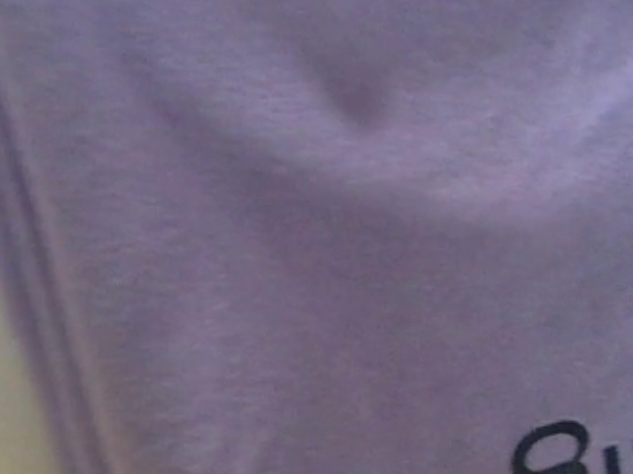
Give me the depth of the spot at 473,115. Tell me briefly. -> Relative to the camera, the spot at 473,115 sits at a depth of 0.114 m.
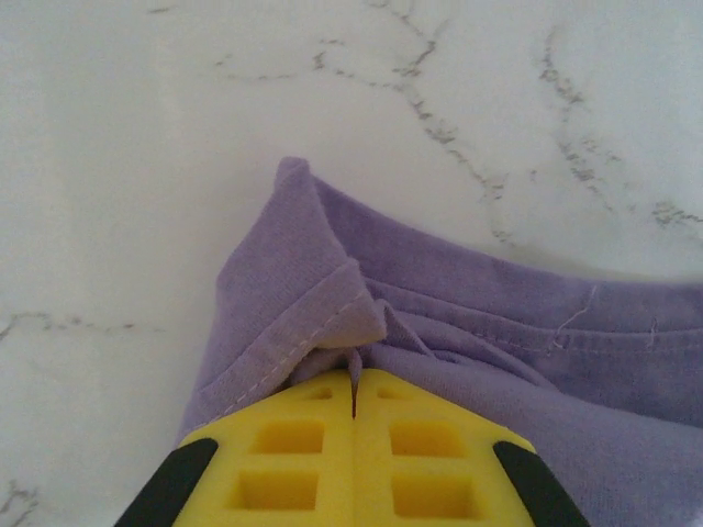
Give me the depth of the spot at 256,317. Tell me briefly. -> Relative to the camera, the spot at 256,317 sits at a depth of 0.078 m.
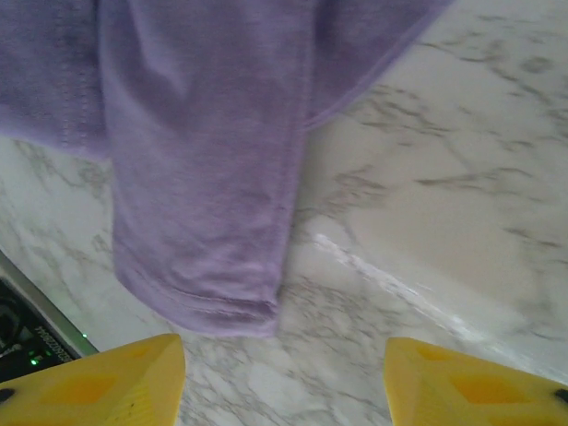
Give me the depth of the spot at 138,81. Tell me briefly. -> Relative to the camera, the spot at 138,81 sits at a depth of 0.127 m.
